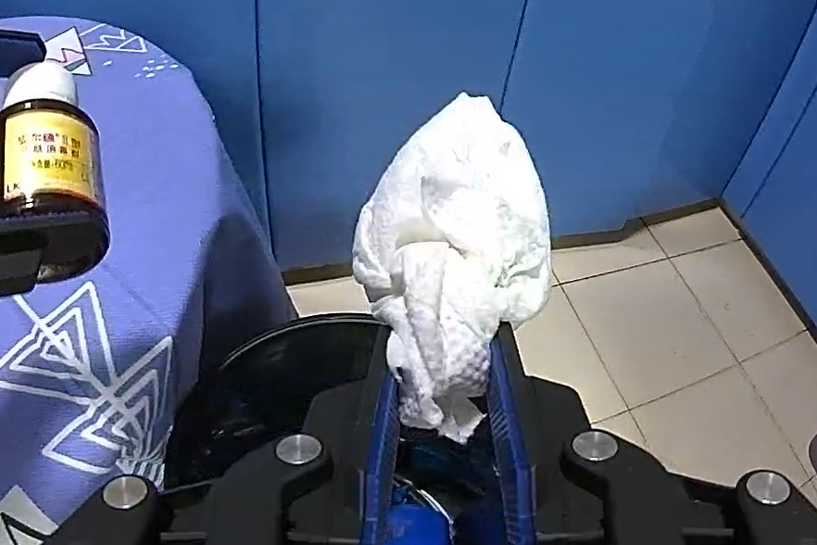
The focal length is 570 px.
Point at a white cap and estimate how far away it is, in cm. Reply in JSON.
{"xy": [47, 78], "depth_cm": 15.5}
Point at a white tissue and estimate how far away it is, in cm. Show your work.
Pixel: (453, 224)
Edges: (360, 213), (537, 311)
Apparent size = √((537 − 360)² + (311 − 213)²) = 202 px
Actual size ≈ 4.6 cm
Distance from the camera = focal length × actual size / apparent size = 570 × 4.6 / 202 = 13.0 cm
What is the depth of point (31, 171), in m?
0.130
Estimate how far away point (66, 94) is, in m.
0.158
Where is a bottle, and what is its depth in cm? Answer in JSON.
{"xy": [42, 145], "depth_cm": 13.5}
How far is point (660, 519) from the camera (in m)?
0.059
